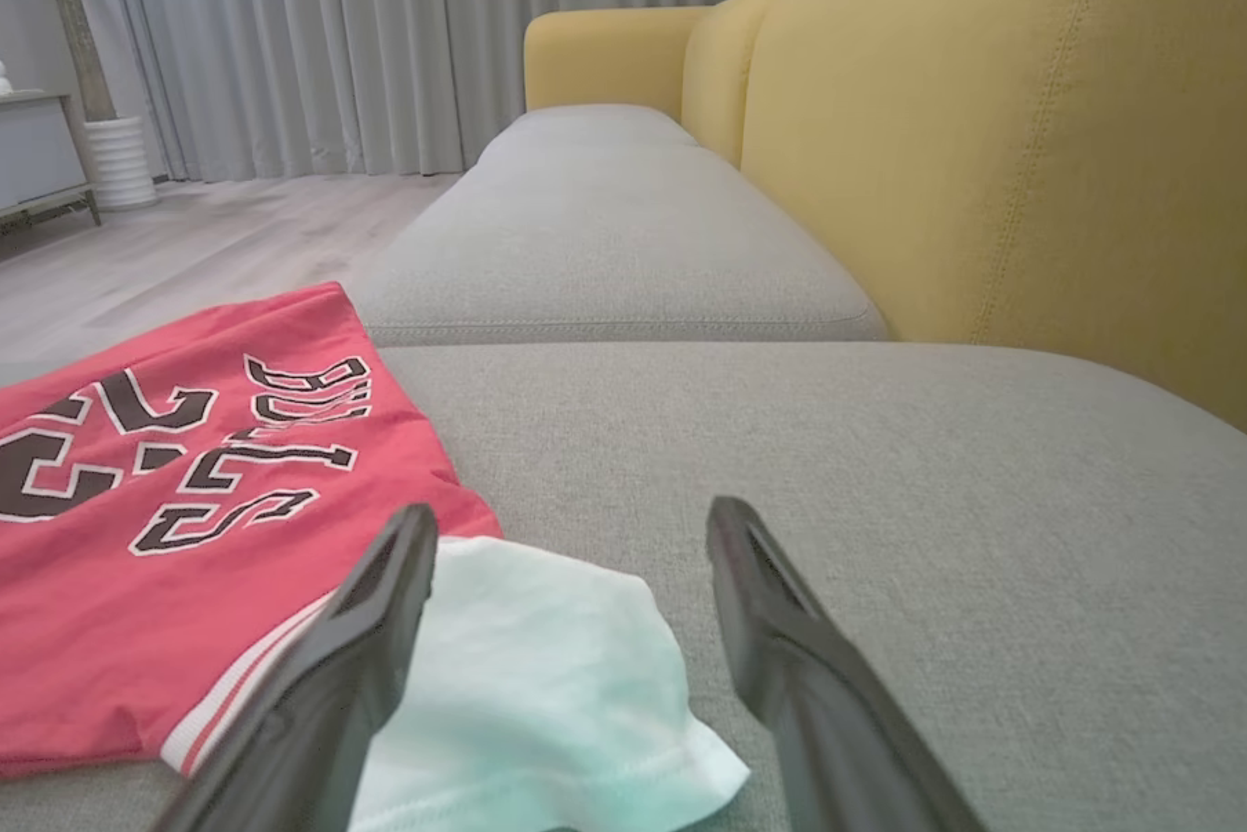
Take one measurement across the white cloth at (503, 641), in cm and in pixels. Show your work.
True size: about 7.6 cm
Edge pixels: (481, 539), (544, 830)
Size in pixels = sqrt((544 - 481)^2 + (830 - 539)^2) = 298 px
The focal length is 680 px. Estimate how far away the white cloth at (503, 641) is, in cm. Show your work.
Distance from the camera = focal length * true size / size in pixels = 680 * 7.6 / 298 = 17.3 cm
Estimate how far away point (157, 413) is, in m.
0.314
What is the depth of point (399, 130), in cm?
346.5
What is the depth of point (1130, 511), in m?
0.278
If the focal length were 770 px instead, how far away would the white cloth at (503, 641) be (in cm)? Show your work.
Distance from the camera = focal length * true size / size in pixels = 770 * 7.6 / 298 = 19.6 cm
